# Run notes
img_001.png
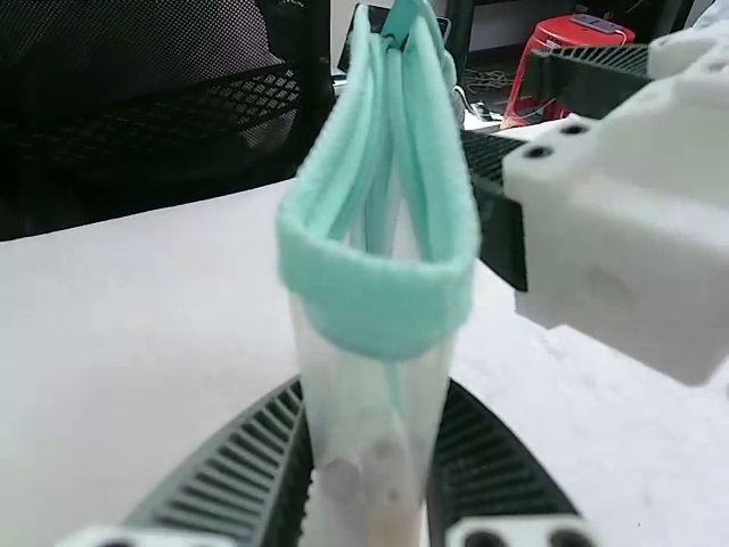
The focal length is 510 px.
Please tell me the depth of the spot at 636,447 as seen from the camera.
9.6 inches

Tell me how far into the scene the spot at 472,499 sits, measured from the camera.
3.4 inches

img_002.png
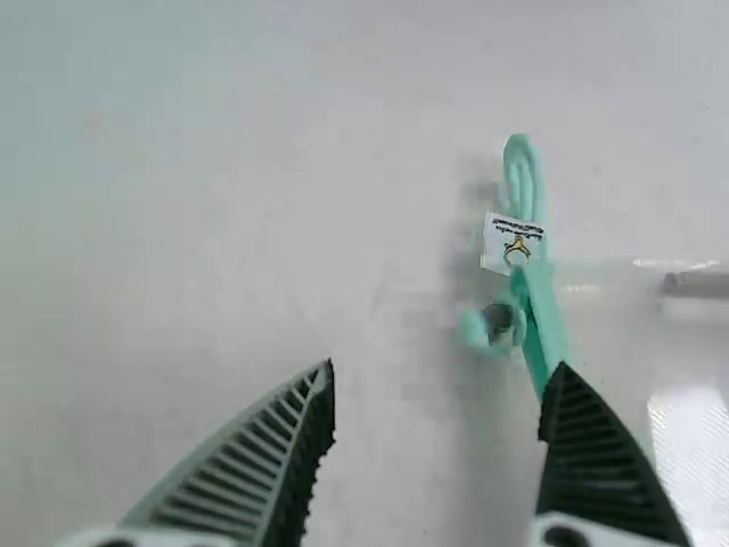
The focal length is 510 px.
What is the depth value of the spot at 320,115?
11.3 inches

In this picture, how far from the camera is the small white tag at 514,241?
8.4 inches

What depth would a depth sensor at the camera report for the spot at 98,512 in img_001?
9.5 inches

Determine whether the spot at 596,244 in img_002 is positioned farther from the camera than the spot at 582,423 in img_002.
yes

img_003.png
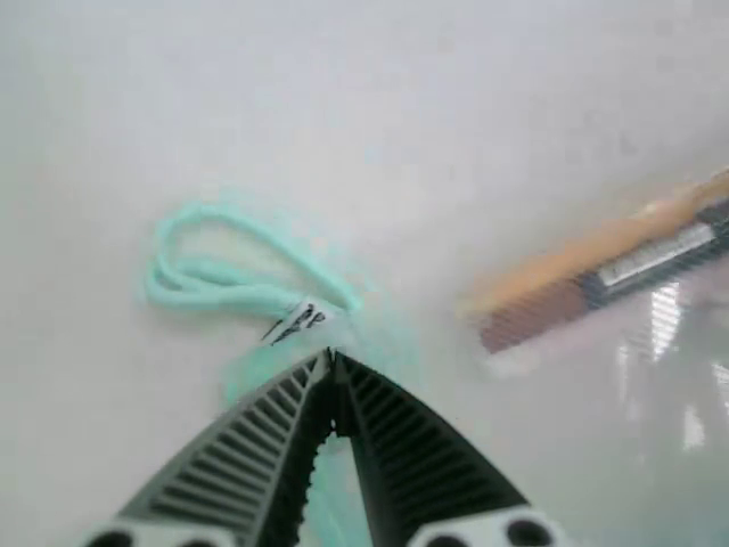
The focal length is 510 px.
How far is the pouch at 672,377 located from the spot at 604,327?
1.1 inches

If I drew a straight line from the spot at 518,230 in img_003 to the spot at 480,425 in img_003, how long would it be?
2.5 inches

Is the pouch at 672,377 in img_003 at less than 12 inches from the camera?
yes

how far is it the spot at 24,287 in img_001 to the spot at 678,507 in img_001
15.6 inches

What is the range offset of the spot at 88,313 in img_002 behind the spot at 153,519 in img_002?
6.6 inches

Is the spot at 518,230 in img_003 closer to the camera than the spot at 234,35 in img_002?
yes

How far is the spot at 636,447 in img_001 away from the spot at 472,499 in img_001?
7.8 inches

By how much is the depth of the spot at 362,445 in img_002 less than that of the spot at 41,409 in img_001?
2.9 inches

